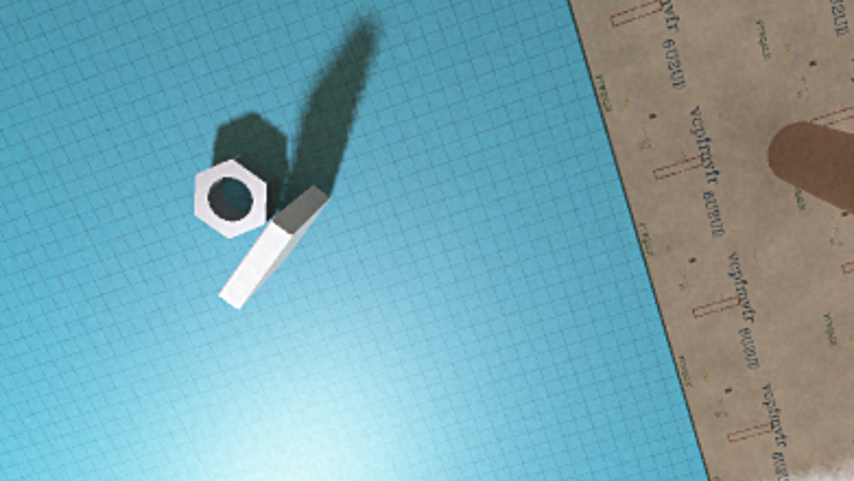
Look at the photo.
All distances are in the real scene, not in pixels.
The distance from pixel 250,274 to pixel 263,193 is 6.2 centimetres.
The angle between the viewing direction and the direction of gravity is 18 deg.
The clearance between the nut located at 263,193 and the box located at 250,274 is 0.7 centimetres.
